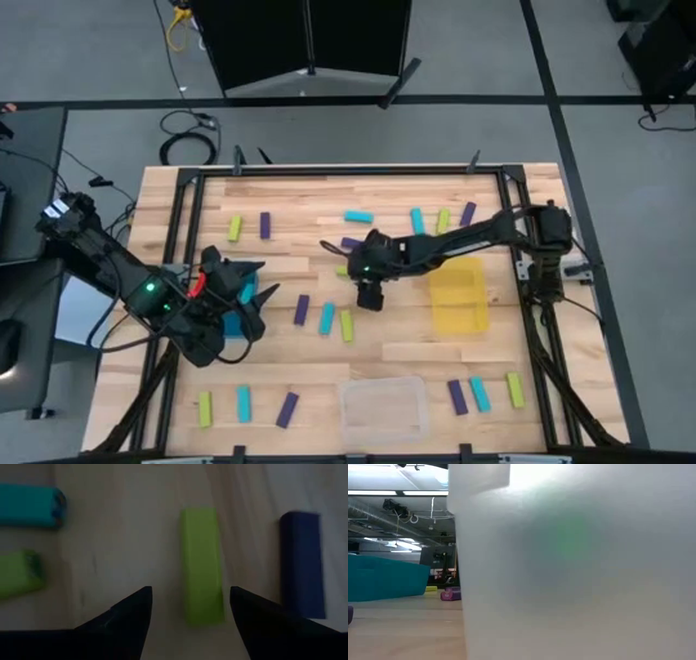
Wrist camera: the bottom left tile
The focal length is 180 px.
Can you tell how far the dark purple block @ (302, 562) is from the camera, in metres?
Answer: ~0.121 metres
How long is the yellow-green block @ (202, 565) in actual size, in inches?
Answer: ~2.9 inches
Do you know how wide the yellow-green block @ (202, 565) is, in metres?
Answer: ~0.024 metres
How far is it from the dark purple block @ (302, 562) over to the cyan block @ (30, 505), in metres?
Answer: ~0.183 metres
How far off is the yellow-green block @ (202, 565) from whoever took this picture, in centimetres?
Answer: ~11.0 centimetres
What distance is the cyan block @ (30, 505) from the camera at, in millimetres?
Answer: ~110 millimetres
